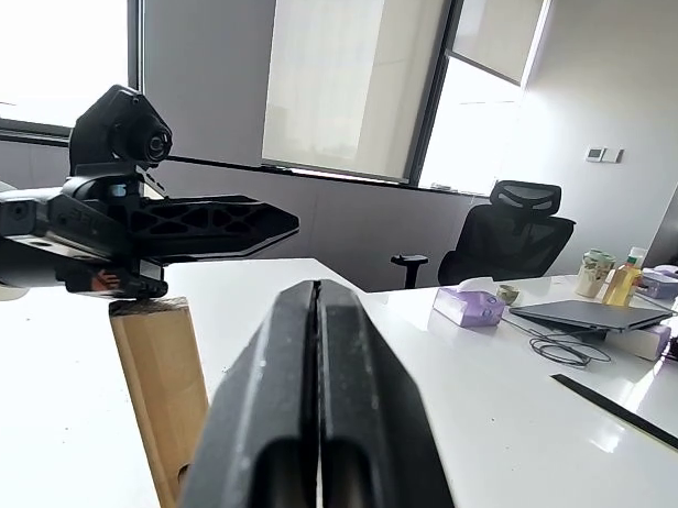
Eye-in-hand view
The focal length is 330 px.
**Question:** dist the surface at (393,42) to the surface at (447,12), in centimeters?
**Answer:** 38.4 cm.

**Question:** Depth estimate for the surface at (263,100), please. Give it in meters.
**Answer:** 1.382 m.

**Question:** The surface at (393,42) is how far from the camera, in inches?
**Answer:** 68.7 in.

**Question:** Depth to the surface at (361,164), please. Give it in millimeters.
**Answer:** 1895 mm.

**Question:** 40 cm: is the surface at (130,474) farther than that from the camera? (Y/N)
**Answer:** N.

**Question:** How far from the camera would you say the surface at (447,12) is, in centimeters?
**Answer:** 185.4 cm.

